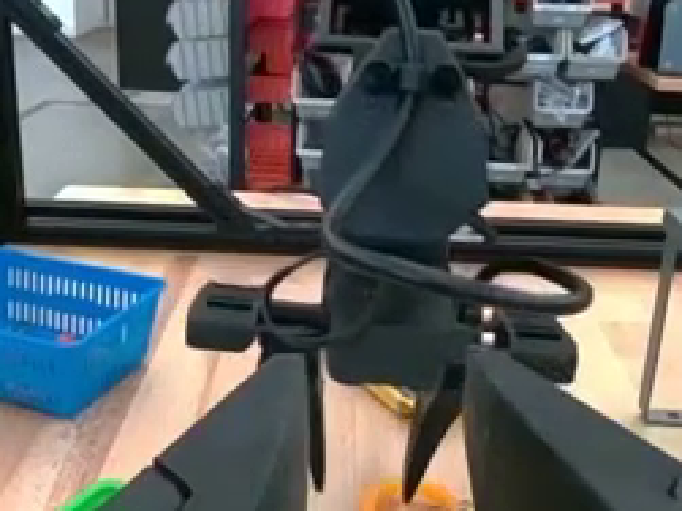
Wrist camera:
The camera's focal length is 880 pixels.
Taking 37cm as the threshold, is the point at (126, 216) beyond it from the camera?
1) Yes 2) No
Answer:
1) Yes
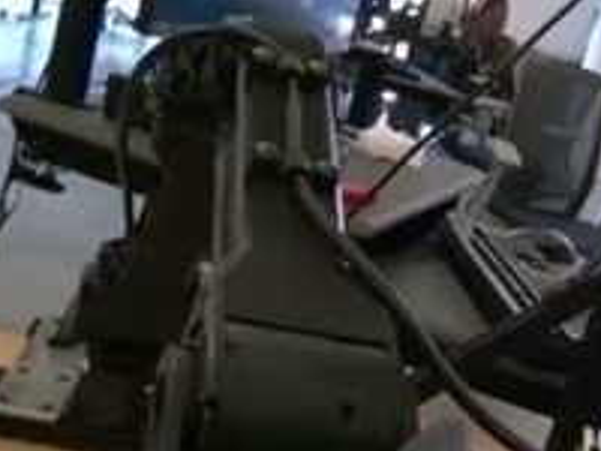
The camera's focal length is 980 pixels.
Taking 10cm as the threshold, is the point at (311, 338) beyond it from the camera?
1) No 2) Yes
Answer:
2) Yes
